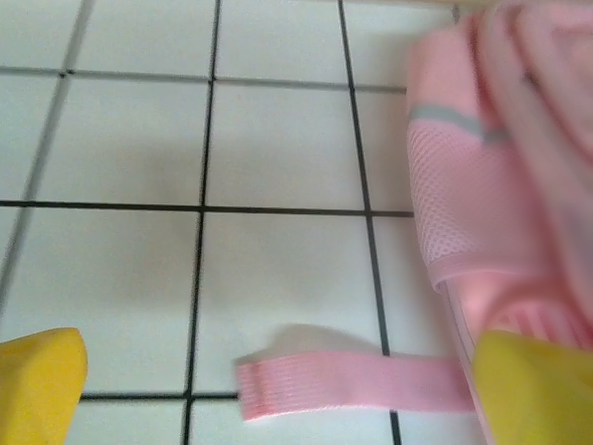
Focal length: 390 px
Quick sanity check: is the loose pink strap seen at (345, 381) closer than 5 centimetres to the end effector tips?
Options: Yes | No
No
